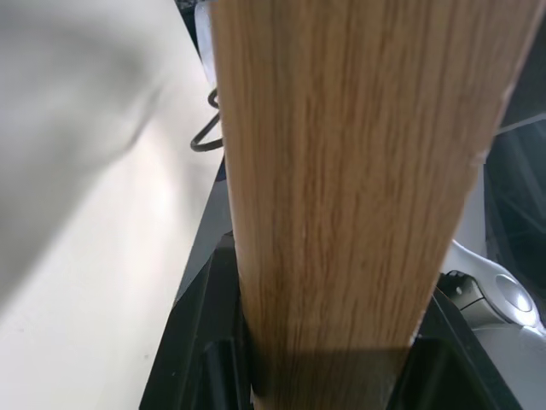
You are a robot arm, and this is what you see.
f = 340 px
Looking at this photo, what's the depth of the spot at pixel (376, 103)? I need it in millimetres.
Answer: 48 mm
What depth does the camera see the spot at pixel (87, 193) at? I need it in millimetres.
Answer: 233 mm
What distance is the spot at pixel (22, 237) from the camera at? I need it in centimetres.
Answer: 18.0 cm
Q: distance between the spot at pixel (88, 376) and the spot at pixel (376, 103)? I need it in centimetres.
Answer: 22.2 cm
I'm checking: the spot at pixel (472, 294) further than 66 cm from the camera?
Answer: no
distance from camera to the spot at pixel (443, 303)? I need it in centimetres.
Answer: 6.8 cm
